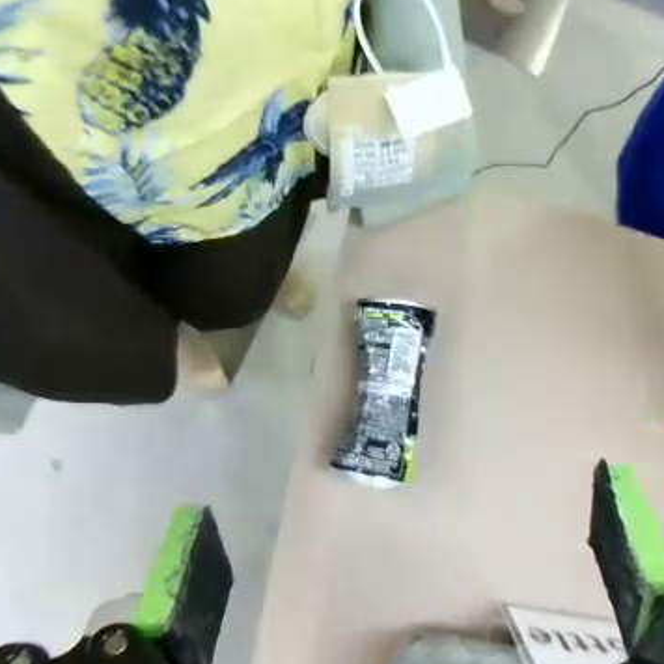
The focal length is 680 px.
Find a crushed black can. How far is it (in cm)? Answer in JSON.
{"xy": [377, 452], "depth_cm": 38.1}
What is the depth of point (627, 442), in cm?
45.6
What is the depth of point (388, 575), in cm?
41.5
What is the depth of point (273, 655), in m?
0.394
